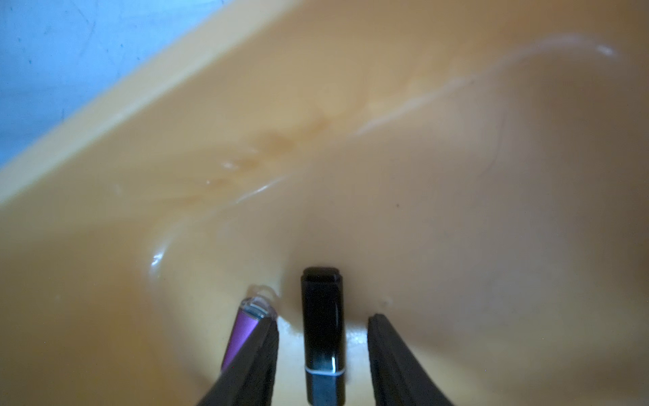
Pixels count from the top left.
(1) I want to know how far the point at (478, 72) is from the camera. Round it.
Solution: 8 cm
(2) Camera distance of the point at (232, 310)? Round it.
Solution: 11 cm
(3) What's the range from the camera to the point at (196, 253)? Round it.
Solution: 11 cm
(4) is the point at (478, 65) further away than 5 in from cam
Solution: no
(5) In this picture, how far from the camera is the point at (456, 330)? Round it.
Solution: 9 cm
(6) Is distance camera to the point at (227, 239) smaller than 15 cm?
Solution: yes
